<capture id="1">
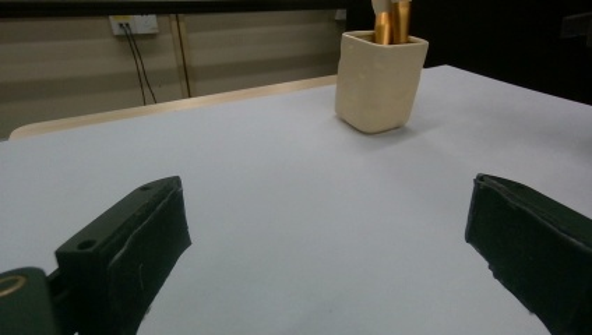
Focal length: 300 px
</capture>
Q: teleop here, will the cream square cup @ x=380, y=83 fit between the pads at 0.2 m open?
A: Yes.
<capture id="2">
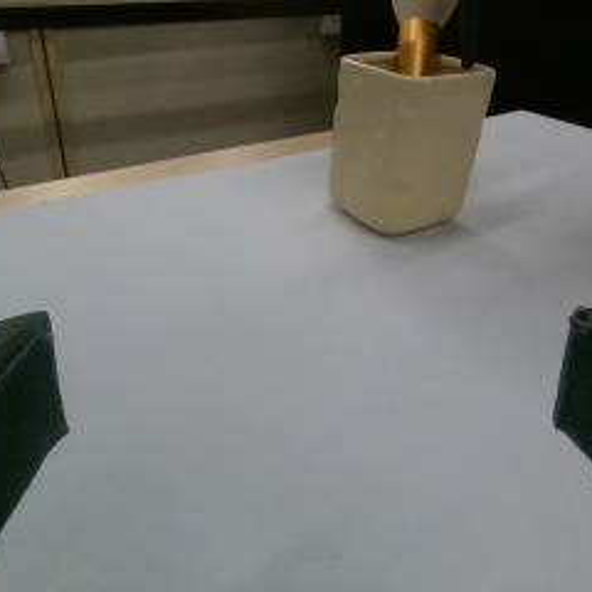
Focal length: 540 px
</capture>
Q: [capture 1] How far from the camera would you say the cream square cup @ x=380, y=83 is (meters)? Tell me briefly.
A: Roughly 0.340 m from the viewpoint.
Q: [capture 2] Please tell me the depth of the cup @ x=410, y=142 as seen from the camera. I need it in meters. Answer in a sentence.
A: It's 0.335 m away.
